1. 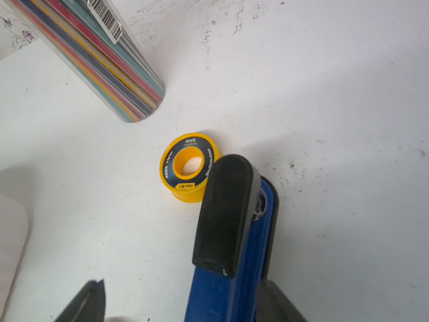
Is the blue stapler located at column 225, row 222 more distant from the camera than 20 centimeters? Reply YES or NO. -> NO.
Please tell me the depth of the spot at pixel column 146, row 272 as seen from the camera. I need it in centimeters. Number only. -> 20.5
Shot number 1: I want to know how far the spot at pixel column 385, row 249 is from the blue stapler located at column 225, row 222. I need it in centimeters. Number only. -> 9.8
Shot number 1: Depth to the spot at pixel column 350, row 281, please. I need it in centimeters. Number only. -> 16.9
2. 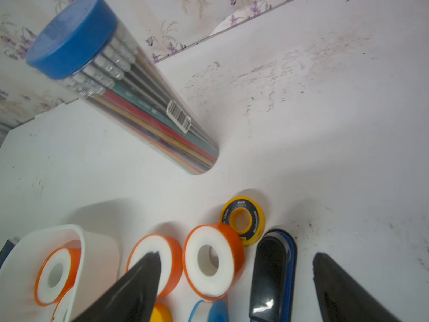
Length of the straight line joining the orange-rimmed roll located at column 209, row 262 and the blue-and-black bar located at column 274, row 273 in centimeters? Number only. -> 9.7
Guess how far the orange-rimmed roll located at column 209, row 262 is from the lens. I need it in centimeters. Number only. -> 22.4
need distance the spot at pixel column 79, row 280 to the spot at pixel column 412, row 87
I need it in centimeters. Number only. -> 46.4
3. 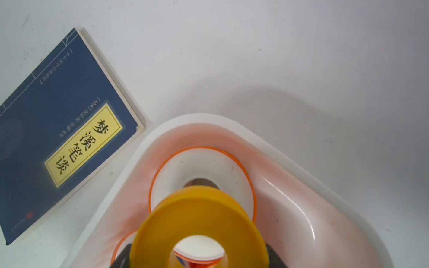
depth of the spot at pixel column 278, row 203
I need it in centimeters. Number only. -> 17.4
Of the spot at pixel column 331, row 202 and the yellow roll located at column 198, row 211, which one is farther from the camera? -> spot at pixel column 331, row 202
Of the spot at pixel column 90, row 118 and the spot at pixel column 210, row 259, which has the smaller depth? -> spot at pixel column 210, row 259
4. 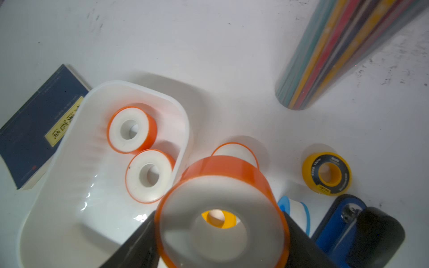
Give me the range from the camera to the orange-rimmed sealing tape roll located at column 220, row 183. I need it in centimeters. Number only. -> 7.5
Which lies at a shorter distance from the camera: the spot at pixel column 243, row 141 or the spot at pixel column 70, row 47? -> spot at pixel column 243, row 141
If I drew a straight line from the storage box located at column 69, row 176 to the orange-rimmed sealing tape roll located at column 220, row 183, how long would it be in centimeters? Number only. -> 26.0
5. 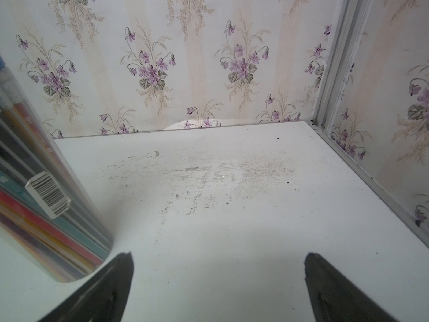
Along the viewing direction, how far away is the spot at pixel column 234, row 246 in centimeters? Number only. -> 21.7
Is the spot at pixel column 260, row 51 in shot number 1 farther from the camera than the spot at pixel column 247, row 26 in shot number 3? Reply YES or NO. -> YES.
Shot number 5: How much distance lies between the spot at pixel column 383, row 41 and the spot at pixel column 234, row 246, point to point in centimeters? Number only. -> 42.7
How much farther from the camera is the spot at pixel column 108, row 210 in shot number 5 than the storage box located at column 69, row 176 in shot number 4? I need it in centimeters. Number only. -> 5.4
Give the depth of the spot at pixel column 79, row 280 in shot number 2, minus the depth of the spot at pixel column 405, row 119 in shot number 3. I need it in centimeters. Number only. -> 5.0
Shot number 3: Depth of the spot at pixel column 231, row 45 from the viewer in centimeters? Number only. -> 19.3
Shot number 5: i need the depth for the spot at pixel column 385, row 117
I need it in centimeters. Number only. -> 33.4
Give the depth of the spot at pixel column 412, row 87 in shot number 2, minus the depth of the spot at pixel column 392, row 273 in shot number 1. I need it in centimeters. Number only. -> 4.2
